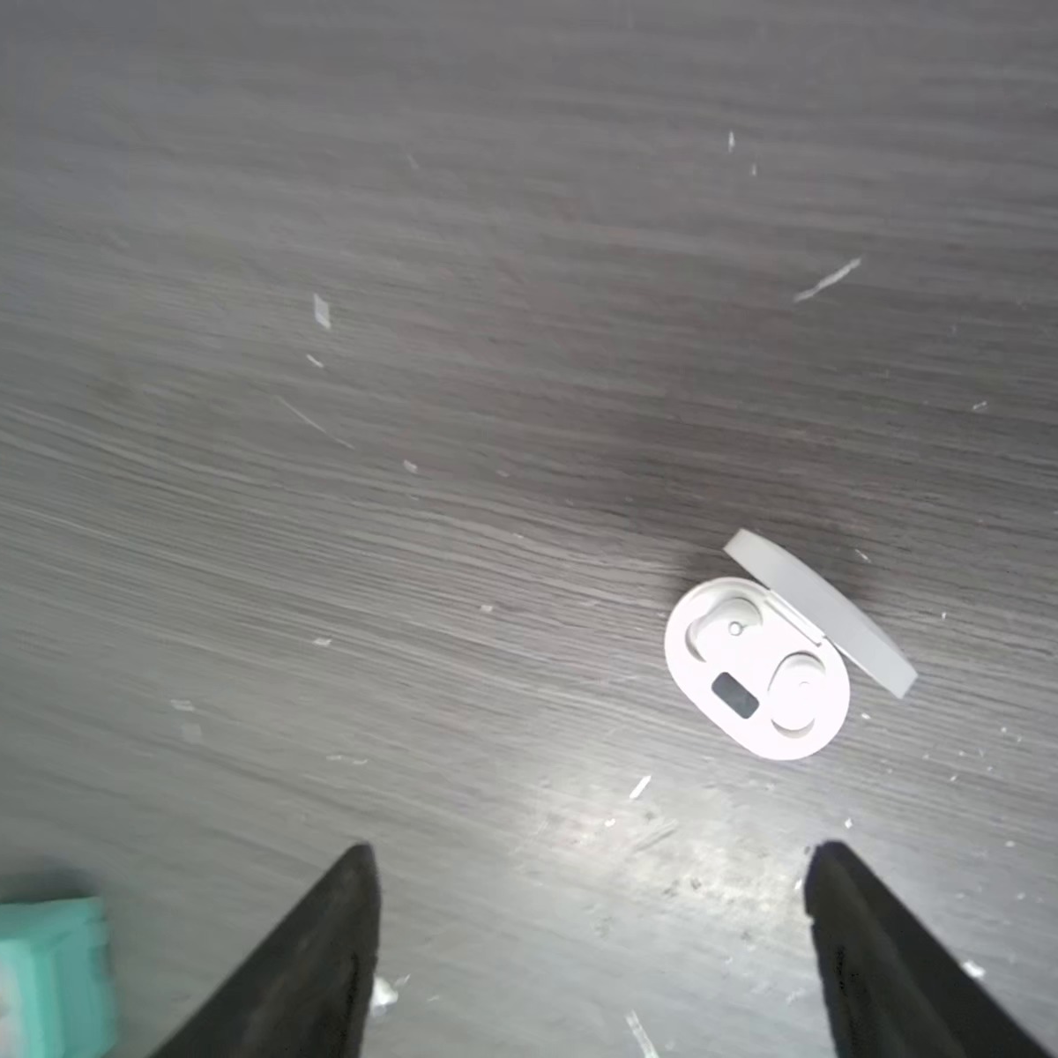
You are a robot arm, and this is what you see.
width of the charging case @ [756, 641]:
2.2in
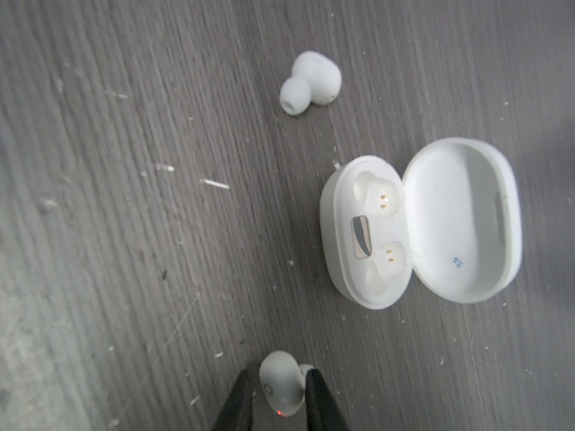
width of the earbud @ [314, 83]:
0.8in
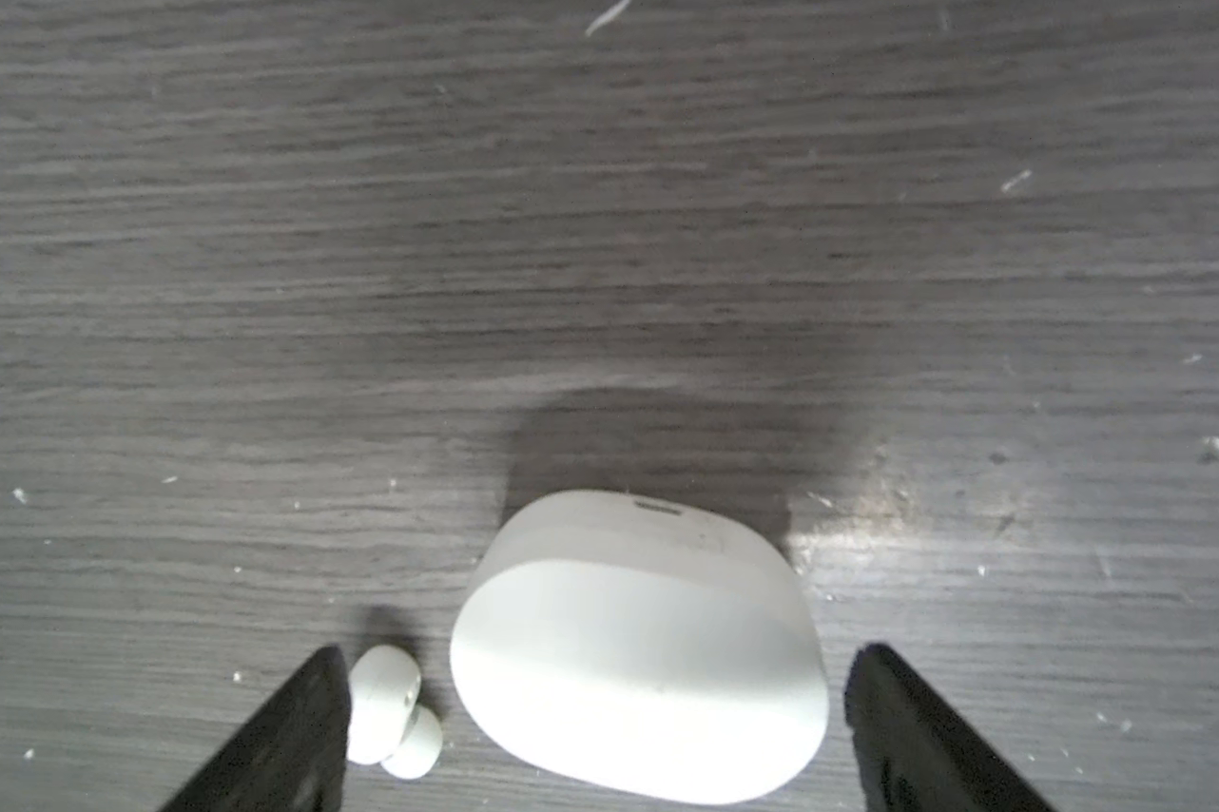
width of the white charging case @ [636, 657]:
2.3in
